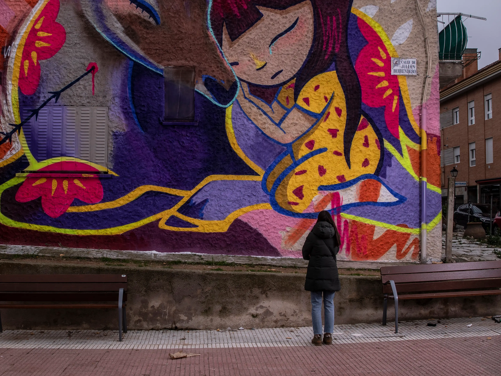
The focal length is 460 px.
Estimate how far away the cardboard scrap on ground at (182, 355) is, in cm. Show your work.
Edges: (171, 358), (199, 353)
True span: about 31.7 cm
Span in the image = sqrt((199 - 171)^2 + (358 - 353)^2) = 28 px
Depth = focal length * true span / span in the image = 460 * 31.7 / 28 = 520.8 cm
